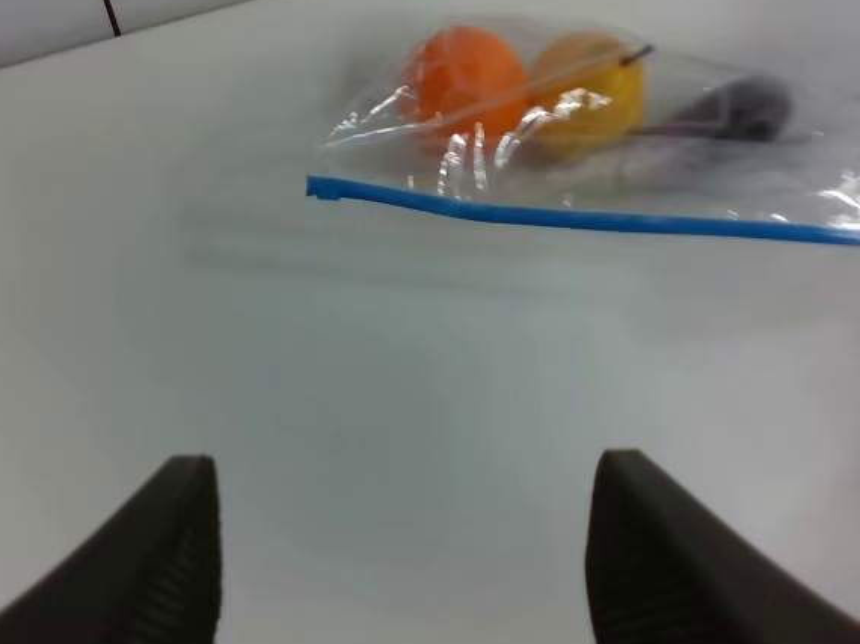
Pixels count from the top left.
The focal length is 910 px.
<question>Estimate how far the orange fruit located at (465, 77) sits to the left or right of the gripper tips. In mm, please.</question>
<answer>44 millimetres to the right.</answer>
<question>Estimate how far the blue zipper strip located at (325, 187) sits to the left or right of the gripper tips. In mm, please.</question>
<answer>30 millimetres to the left.</answer>
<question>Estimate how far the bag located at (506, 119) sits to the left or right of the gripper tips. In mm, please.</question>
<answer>69 millimetres to the right.</answer>
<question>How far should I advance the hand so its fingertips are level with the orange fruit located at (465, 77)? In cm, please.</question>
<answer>42.0 centimetres.</answer>
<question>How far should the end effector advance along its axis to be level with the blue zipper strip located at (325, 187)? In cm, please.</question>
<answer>31.9 centimetres.</answer>
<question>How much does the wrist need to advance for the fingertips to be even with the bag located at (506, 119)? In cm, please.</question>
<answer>42.6 centimetres.</answer>
